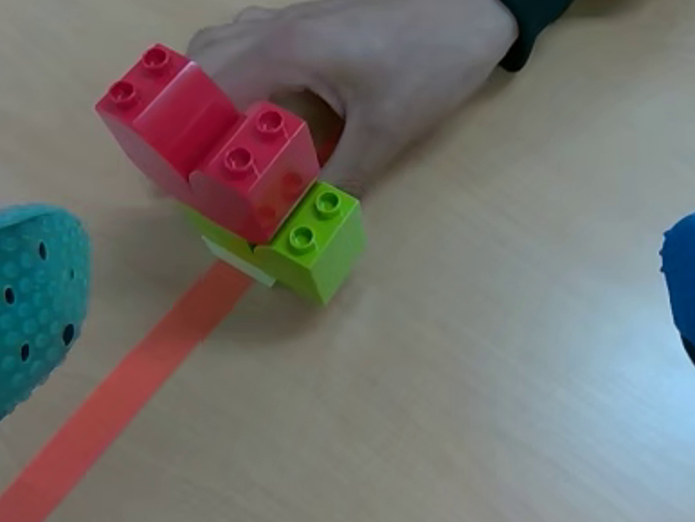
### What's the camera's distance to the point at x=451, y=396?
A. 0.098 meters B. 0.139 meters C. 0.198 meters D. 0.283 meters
D

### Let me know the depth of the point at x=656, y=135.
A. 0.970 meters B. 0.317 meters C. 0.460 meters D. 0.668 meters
B

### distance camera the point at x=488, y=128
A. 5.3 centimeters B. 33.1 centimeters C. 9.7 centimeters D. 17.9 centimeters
B

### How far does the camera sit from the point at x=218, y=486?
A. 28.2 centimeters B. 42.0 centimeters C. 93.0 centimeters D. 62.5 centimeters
A

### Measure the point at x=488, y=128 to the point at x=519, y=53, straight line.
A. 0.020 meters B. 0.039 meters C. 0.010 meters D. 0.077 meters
B

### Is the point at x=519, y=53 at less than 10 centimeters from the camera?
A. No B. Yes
A

